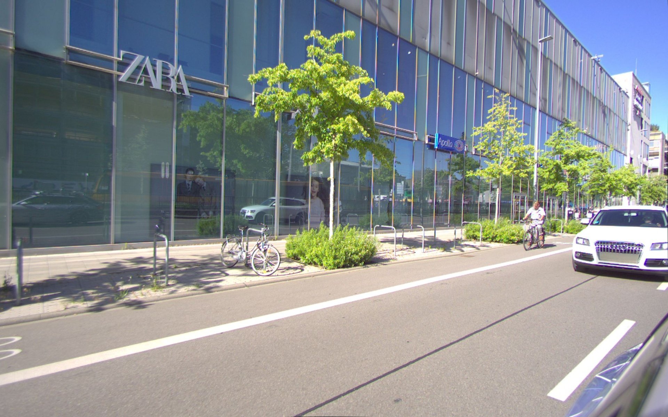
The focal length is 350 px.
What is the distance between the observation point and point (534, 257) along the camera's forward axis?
1057cm

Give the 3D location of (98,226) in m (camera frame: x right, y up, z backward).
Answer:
(-6.00, -0.54, -8.97)

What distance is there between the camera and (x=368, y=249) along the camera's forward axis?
28.9 feet

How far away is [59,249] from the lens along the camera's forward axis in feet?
27.7

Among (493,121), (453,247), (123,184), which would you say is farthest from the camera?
(493,121)

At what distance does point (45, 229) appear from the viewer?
27.3ft

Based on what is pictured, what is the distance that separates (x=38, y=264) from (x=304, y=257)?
567 cm

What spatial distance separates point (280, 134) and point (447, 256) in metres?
6.90

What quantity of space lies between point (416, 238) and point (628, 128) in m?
52.8

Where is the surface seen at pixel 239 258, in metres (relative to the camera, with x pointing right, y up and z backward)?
(-2.01, -1.16, -7.71)

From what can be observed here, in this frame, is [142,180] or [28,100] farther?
[142,180]

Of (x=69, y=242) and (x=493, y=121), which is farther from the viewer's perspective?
(x=493, y=121)

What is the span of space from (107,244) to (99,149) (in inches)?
94.1

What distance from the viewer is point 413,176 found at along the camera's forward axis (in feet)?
56.9

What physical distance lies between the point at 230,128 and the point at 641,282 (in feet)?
41.8

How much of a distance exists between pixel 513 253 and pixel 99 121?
12827mm

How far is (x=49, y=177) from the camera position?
27.2 ft

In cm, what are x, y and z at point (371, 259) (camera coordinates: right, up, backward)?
(110, -140, -913)

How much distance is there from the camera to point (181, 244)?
403 inches

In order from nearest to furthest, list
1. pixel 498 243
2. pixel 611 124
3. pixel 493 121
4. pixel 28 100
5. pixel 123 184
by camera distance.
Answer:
pixel 28 100, pixel 123 184, pixel 498 243, pixel 493 121, pixel 611 124

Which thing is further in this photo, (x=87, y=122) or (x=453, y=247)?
(x=453, y=247)

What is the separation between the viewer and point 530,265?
9111 mm

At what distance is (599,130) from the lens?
38878 millimetres
